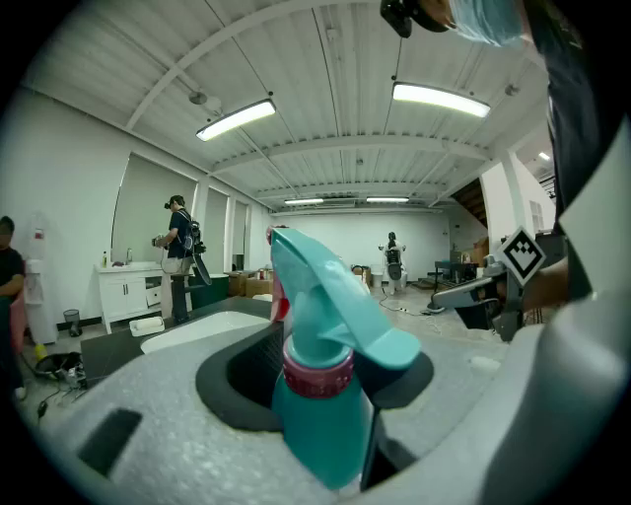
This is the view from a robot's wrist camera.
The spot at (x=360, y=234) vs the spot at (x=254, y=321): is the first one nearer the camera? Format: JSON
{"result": false}
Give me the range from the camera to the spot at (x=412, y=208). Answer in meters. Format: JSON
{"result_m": 4.48}
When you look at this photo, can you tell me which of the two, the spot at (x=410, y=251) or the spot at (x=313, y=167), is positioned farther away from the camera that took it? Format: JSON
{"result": "spot at (x=410, y=251)"}
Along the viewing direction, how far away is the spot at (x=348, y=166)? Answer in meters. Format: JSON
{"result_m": 2.98}
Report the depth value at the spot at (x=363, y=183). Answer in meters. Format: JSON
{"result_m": 3.70}
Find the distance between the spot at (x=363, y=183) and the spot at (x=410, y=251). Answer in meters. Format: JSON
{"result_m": 2.89}
